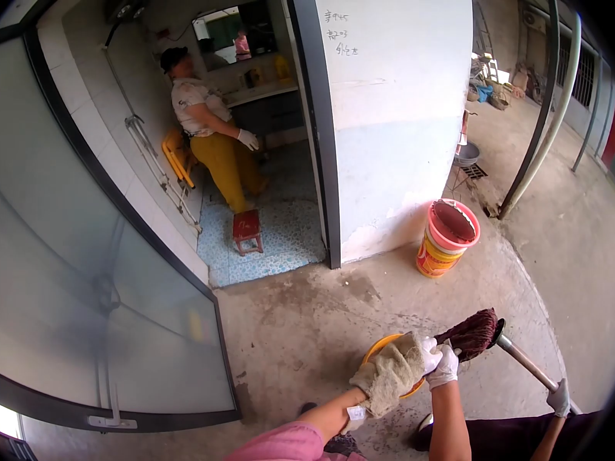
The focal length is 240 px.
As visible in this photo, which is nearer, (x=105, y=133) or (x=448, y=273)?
(x=105, y=133)

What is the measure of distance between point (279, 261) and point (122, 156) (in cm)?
124.1

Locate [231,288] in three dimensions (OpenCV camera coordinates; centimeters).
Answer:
(-54.5, 41.9, 160.2)

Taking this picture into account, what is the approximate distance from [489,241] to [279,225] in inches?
72.48

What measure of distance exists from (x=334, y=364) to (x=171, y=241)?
1171mm

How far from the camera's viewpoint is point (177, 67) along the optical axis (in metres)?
1.086

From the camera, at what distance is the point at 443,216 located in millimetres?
1206

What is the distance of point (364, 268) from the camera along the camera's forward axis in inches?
61.67

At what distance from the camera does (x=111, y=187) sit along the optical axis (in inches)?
26.93

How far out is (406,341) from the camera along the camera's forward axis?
1.372 feet

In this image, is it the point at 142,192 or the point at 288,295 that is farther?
the point at 288,295

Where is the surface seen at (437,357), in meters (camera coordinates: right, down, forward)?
(0.280, 0.264, 0.392)

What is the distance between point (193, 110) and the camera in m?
1.104

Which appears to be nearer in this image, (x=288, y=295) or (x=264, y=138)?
(x=288, y=295)

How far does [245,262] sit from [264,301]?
367 millimetres

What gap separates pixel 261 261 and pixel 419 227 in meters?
1.145

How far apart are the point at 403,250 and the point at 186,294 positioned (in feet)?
4.778

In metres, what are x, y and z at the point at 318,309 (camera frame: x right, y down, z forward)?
(0.074, 0.505, 1.451)

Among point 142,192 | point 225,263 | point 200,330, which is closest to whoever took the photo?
point 142,192

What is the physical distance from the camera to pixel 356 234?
1.381 metres

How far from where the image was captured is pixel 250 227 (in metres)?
1.618

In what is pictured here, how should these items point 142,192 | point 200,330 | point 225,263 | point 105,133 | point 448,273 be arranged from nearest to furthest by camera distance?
1. point 105,133
2. point 142,192
3. point 200,330
4. point 448,273
5. point 225,263

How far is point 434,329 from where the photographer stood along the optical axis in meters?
1.198
